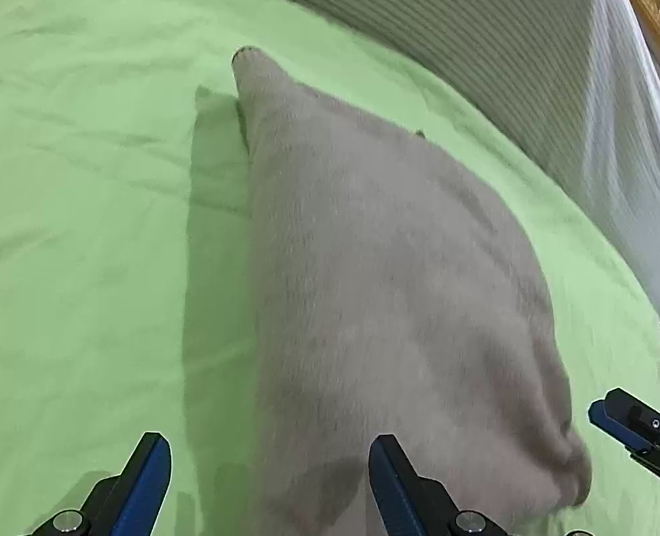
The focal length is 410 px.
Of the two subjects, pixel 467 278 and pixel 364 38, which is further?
pixel 364 38

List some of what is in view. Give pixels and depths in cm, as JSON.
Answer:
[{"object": "striped grey bolster", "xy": [443, 2], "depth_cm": 39.2}, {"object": "folded beige knit garment", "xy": [382, 301], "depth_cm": 17.4}]

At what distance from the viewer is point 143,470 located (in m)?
0.085

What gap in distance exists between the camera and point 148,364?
160 mm

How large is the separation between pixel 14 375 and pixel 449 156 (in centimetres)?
31.8

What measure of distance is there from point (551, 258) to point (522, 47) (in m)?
0.280

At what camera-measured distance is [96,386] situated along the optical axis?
141 mm

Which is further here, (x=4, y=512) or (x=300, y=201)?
(x=300, y=201)

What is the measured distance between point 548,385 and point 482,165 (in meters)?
0.330

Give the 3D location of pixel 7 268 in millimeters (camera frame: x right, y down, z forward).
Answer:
(-142, -5, 141)

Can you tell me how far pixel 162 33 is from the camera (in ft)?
0.925

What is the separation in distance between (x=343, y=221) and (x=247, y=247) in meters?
0.068

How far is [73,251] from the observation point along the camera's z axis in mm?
166

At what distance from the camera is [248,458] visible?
16.1 cm

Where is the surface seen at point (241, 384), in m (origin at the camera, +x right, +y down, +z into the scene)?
(-0.041, 0.054, 0.180)

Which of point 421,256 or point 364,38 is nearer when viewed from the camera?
point 421,256

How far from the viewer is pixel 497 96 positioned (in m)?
0.487

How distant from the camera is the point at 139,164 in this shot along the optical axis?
21.5 cm
